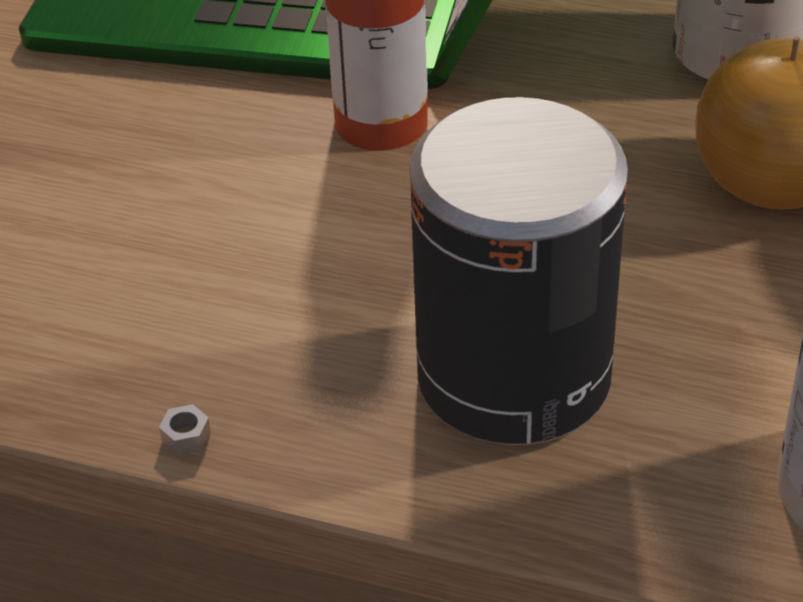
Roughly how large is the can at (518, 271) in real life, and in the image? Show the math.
Actual size ≈ 12.6 cm
Edges: (518, 98), (518, 444)
Size in the image = 444 - 98 = 346 px
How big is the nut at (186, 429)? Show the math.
Actual size ≈ 1.8 cm
Edges: (161, 434), (208, 425)
Size in the image = √((208 - 161)² + (434 - 425)²) = 48 px
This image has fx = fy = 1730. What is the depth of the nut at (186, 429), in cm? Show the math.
Depth = focal length × actual size / size in the image = 1730 × 1.8 / 48 = 64.9 cm
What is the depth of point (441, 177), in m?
0.580
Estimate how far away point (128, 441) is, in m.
0.646
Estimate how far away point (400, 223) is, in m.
0.729
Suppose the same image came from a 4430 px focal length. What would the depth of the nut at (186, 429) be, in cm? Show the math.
Depth = focal length × actual size / size in the image = 4430 × 1.8 / 48 = 166.1 cm
